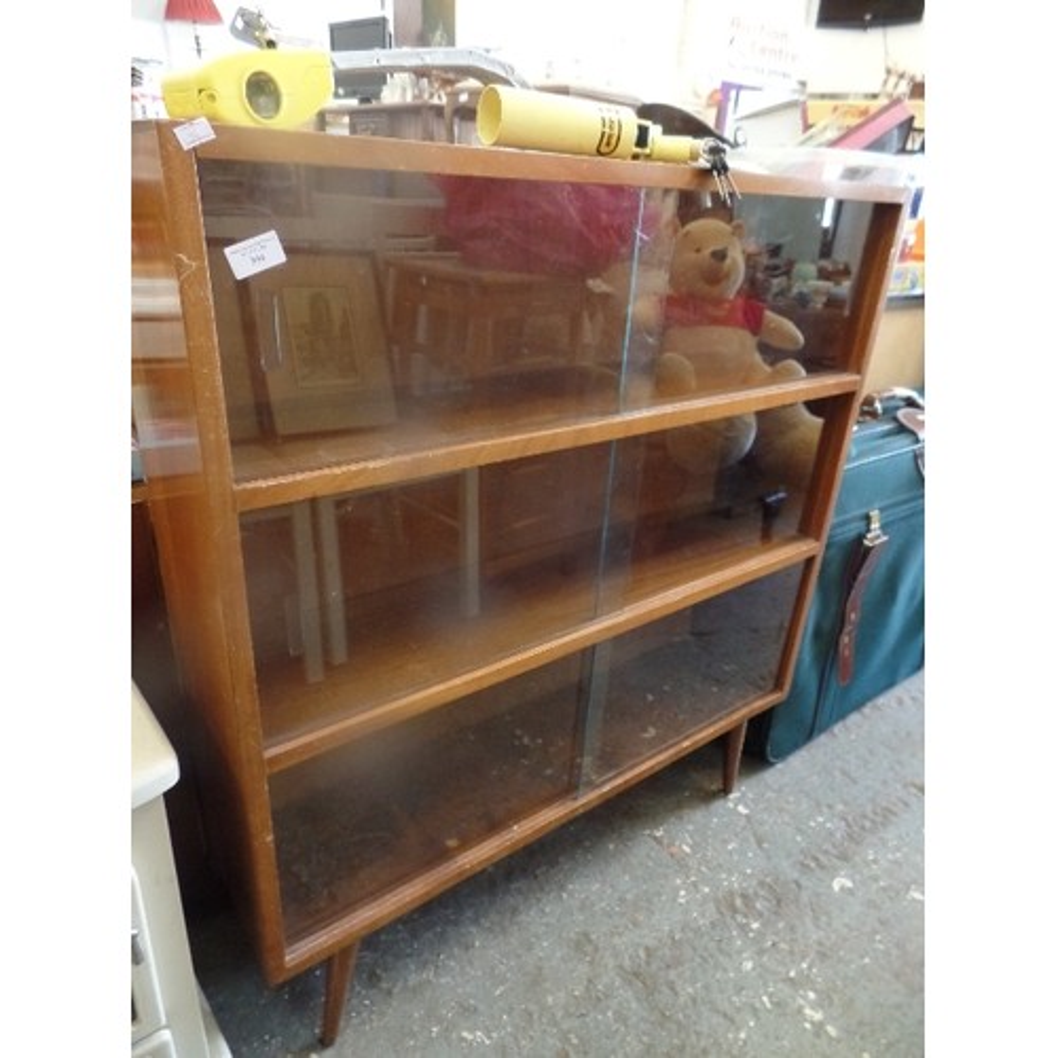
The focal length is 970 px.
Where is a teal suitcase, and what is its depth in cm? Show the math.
Position in the image: (862, 585)
Opposite edges: (781, 758), (917, 394)
Apparent size = √((917 − 781)² + (758 − 394)²) = 389 px
Physical size ≈ 65.8 cm
Distance from the camera = focal length × physical size ÷ apparent size = 970 × 65.8 ÷ 389 = 164.1 cm
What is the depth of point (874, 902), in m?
1.44
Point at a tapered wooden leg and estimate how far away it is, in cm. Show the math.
Position in the image: (337, 993)
Opposite edges: (324, 1046), (350, 944)
Apparent size = √((350 − 324)² + (1046 − 944)²) = 105 px
Physical size ≈ 12.8 cm
Distance from the camera = focal length × physical size ÷ apparent size = 970 × 12.8 ÷ 105 = 118.2 cm
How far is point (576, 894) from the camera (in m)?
1.43
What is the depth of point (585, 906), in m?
1.41
